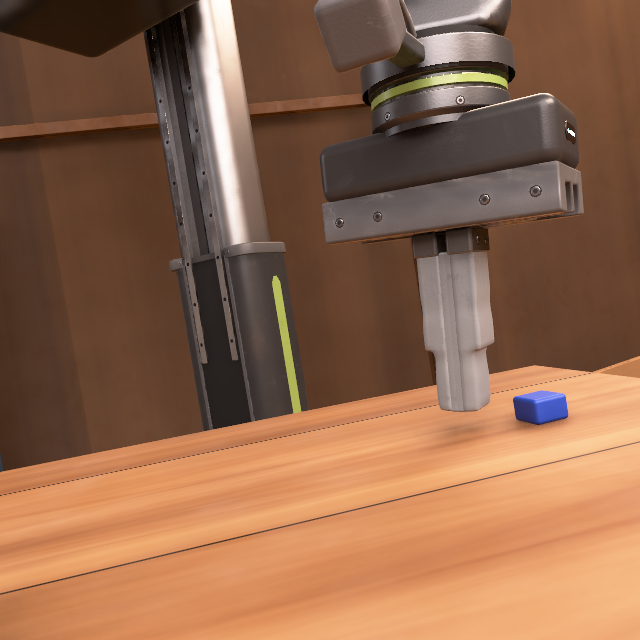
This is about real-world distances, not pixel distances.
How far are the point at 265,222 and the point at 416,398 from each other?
56.8cm

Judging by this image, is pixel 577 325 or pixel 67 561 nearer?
pixel 67 561

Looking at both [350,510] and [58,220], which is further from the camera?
[58,220]

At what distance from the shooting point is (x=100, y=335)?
1.625 meters

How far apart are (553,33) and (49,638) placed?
2160 mm

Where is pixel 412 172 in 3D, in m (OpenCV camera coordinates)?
(0.041, -0.065, 0.270)

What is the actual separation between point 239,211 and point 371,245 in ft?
3.136

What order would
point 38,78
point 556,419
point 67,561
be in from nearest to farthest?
point 67,561 → point 556,419 → point 38,78

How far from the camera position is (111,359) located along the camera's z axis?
5.348 feet

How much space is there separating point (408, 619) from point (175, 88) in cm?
87.6

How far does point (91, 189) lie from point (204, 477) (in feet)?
4.951

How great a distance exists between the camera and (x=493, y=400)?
349mm

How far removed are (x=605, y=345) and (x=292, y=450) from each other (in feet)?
6.148

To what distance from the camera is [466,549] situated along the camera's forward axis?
16.3 cm

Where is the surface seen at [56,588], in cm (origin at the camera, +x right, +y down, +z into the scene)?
(-7.8, 8.0, 18.1)

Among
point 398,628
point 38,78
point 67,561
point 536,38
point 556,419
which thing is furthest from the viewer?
point 536,38

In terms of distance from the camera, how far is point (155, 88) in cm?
90.6

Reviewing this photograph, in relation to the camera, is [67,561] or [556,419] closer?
[67,561]

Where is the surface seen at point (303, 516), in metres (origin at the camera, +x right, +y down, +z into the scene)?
(-0.006, 0.067, 0.209)

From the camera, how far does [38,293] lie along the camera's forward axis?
5.228ft

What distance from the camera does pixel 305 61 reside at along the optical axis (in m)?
1.744

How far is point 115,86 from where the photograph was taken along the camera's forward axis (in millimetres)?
1636

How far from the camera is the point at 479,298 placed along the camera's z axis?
0.278 metres
